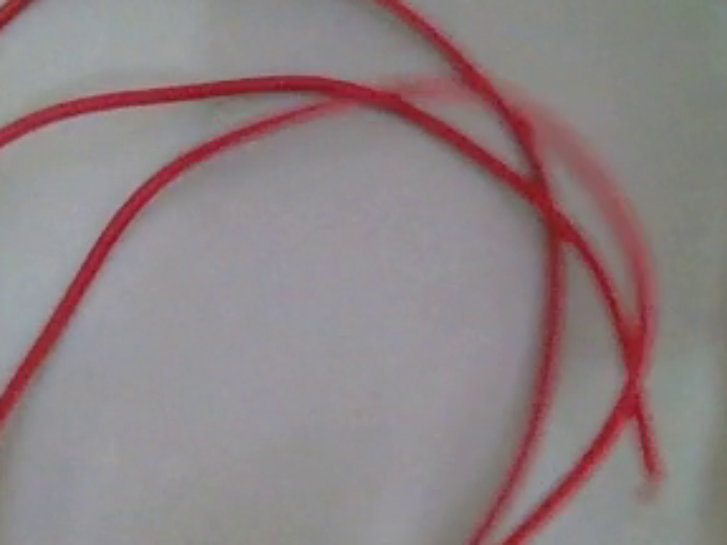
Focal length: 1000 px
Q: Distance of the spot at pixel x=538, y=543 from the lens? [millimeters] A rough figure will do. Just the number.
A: 194
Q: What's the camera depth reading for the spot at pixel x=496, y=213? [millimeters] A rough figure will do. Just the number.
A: 207
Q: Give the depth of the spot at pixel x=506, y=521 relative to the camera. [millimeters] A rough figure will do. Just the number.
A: 194
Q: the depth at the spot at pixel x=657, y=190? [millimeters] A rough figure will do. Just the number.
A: 210
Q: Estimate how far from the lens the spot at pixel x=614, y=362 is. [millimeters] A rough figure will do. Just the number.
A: 202
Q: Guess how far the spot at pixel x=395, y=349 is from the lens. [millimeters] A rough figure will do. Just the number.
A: 200
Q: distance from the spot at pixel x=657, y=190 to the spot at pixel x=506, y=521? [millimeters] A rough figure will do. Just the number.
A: 76
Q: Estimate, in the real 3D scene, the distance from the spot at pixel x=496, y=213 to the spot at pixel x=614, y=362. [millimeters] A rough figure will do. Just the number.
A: 39
